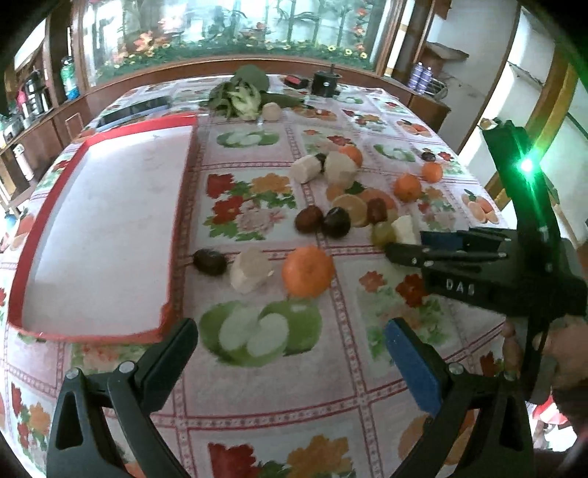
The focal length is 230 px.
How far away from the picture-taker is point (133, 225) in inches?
6.91

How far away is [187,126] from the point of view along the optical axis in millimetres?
265

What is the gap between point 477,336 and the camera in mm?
161

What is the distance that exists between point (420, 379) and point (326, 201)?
0.631 feet

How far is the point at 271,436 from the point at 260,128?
35.6 centimetres

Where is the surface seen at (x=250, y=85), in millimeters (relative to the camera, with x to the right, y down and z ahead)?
(-74, -308, 327)

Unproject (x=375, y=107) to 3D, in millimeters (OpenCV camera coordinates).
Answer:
(207, -357, 442)

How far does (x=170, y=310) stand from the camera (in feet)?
0.39

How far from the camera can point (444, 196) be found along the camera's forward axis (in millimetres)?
281

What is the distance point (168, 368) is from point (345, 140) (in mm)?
357

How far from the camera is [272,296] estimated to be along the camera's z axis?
0.16 m

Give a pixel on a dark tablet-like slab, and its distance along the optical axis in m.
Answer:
(140, 109), 0.310 m

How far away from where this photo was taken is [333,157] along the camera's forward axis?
227 mm

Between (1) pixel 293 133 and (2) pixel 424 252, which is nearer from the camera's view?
(2) pixel 424 252

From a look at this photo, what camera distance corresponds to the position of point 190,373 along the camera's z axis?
12.3cm

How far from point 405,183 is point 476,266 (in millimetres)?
164

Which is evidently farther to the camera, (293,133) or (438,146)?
(438,146)

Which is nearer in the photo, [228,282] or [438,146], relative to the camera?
[228,282]

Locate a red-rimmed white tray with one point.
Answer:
(52,221)
